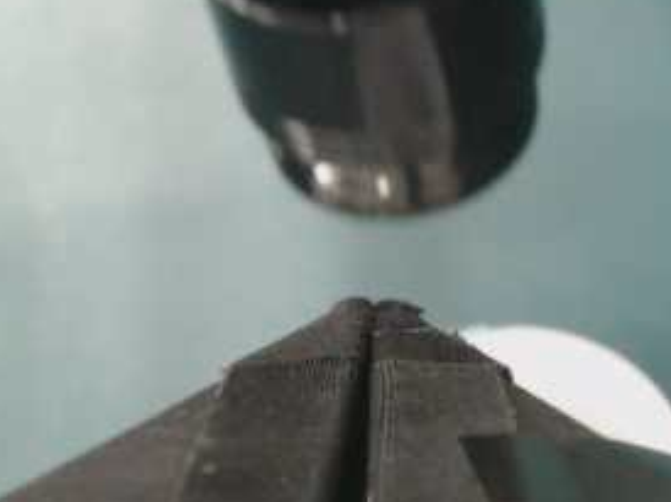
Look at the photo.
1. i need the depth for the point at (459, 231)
17.8 inches.
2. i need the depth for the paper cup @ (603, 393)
12.8 inches.
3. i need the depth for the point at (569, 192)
17.8 inches.
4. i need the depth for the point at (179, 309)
18.0 inches.
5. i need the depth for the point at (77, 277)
18.6 inches.
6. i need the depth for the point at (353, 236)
18.1 inches.
